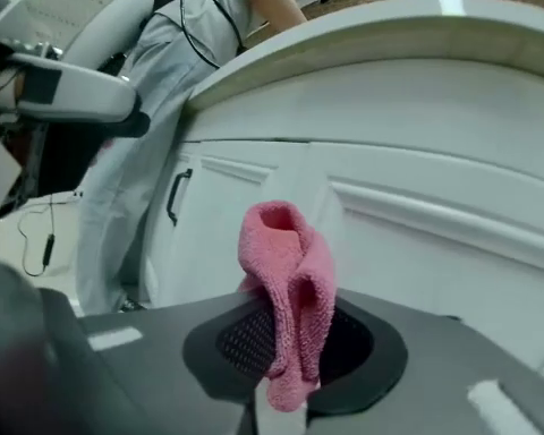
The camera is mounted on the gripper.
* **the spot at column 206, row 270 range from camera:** 25.0 centimetres.
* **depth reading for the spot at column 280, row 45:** 13.9 centimetres.
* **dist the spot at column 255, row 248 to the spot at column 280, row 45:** 21.4 centimetres.
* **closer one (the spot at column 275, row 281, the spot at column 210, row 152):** The spot at column 275, row 281.
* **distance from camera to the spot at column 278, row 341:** 8.0 centimetres.
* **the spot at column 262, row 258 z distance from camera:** 8.8 centimetres.
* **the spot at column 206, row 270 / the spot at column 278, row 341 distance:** 19.7 centimetres.
